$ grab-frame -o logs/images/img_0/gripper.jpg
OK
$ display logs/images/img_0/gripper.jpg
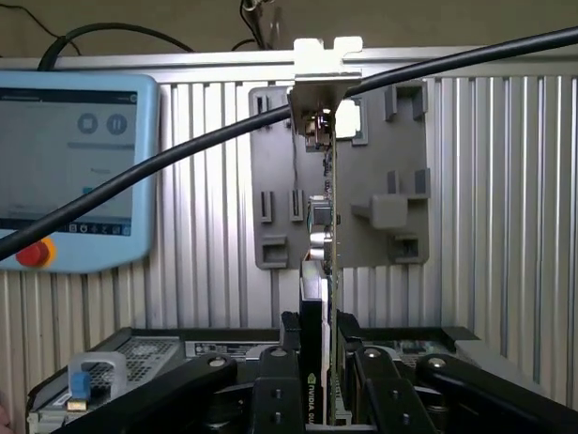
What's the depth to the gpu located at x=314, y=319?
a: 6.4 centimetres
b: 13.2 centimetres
b
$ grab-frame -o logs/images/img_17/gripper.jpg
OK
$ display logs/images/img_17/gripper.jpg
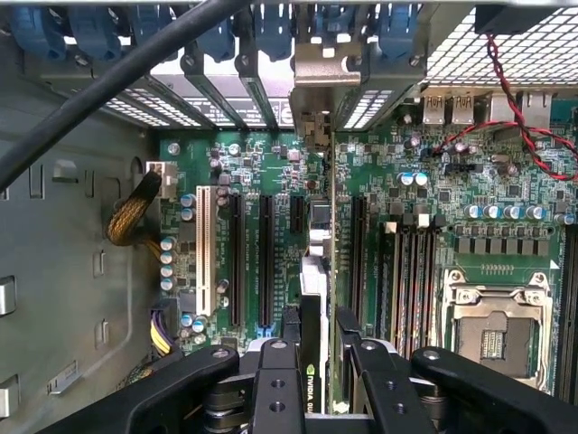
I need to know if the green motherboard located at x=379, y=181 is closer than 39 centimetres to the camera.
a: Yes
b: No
a
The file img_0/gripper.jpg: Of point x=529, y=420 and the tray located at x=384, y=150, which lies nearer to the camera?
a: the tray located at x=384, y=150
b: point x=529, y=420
b
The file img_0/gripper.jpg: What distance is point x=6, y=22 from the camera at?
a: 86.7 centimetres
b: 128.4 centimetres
b
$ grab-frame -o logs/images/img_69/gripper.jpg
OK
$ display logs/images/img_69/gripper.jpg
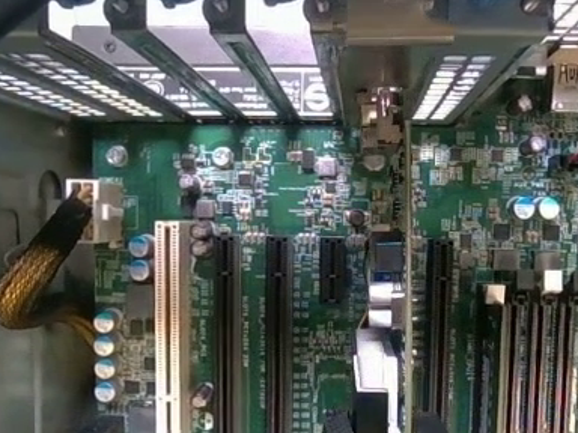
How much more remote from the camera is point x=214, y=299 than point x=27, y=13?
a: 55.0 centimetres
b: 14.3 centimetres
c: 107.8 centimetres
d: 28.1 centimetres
b
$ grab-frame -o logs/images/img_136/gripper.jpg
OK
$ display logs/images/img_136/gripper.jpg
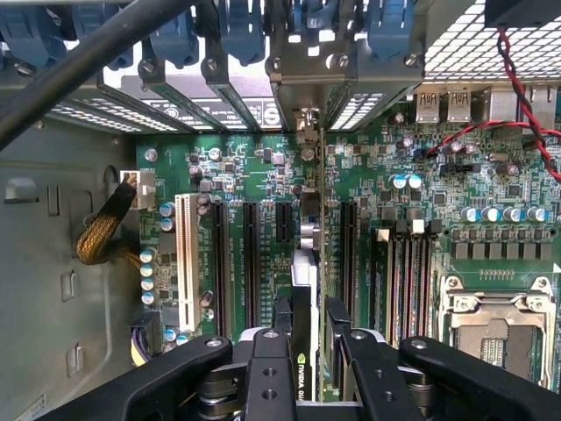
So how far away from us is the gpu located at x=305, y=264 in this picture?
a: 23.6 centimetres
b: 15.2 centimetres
b
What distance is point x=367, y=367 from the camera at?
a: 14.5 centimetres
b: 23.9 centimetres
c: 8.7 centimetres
c
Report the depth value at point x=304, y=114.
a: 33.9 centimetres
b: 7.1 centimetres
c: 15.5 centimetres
c
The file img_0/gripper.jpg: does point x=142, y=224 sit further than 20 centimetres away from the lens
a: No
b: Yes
b
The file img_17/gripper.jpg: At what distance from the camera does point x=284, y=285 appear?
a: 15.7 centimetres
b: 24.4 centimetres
b
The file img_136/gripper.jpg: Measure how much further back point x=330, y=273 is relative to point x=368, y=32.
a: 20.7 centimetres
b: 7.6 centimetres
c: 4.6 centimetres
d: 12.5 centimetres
d
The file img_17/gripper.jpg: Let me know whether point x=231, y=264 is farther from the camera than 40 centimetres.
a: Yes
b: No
b
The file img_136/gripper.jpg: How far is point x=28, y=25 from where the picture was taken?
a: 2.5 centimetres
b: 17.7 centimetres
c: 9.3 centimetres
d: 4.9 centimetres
c
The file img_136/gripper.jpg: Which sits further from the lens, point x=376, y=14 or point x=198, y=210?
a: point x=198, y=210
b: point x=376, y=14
a
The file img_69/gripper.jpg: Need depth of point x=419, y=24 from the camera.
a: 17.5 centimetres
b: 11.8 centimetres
b
